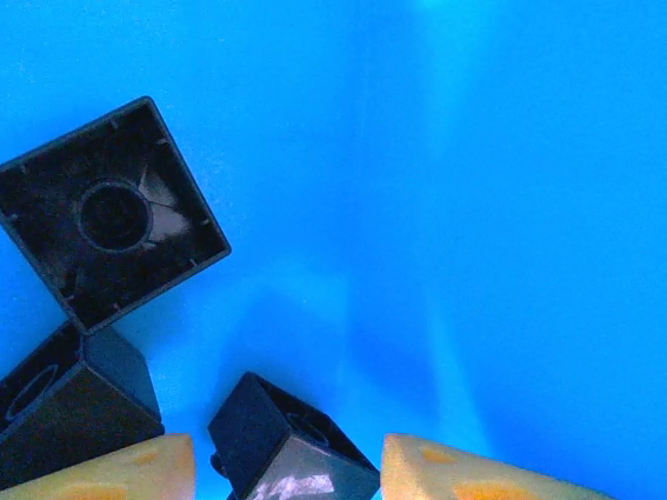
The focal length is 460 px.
Suppose the black block at (77, 402) gets packed so it sits right over the black cube at (294, 470). In the photo, does the black block at (77, 402) move right or left?
a. right
b. left
=> a
Pick true or false: the black block at (77, 402) is to the right of the black cube at (294, 470).
a. false
b. true
=> a
